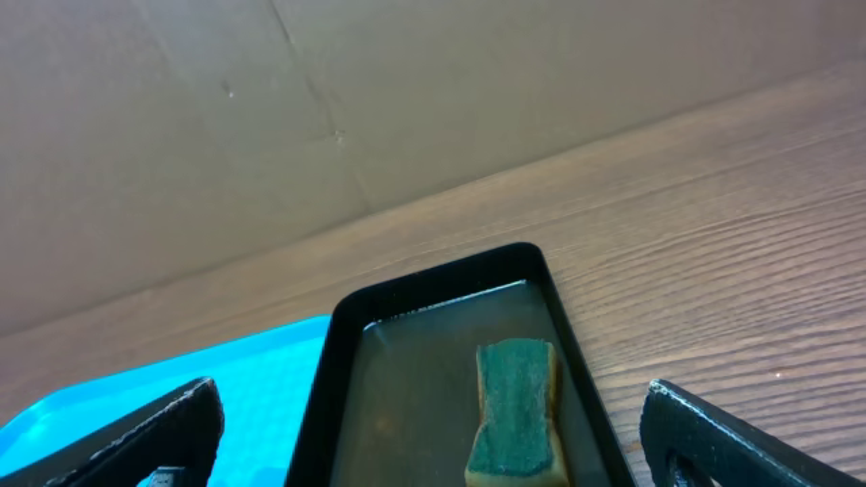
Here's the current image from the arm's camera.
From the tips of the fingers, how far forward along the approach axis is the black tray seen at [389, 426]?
0.156 metres.

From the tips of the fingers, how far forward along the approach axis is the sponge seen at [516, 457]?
0.088 metres.

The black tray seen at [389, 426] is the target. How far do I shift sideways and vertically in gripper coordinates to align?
Left 0.029 metres, down 0.177 metres.

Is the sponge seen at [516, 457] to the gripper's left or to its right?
Right.

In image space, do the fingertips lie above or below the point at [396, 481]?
Above.

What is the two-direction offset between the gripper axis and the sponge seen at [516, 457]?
Right 0.045 metres, down 0.125 metres.

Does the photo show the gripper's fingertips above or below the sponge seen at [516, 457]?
Above.

